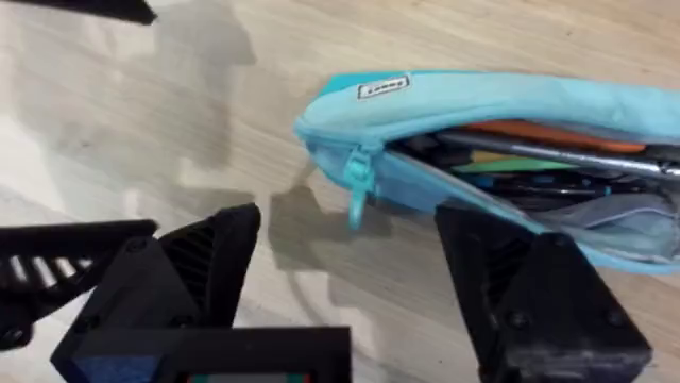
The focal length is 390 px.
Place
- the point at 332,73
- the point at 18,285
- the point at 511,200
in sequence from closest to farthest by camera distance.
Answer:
the point at 18,285 → the point at 511,200 → the point at 332,73

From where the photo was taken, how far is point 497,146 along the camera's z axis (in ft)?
0.76

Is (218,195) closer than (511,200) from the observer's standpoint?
No

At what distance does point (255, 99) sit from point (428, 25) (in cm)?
14.0

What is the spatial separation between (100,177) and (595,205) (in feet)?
1.21

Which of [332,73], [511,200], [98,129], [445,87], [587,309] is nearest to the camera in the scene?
[587,309]

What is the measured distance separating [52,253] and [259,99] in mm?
176

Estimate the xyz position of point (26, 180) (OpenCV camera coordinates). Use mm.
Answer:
(-276, -5, 336)

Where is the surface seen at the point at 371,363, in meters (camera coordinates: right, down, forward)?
(0.021, 0.137, 0.299)

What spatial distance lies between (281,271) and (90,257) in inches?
5.66

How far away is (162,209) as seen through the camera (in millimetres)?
318

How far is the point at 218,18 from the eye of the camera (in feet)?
0.99

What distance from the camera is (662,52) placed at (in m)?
0.26

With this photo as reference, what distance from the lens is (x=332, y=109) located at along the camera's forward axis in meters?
0.24

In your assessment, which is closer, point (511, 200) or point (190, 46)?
point (511, 200)

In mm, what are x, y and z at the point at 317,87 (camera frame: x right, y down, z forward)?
(-21, -74, 293)

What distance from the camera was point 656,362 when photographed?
26.8cm

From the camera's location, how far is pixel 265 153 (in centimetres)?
30.2

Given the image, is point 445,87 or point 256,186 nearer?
point 445,87

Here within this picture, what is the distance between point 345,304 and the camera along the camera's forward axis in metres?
0.30

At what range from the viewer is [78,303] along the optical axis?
1.098 feet

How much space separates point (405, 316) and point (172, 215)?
202 mm

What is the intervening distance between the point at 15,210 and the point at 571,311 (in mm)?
421
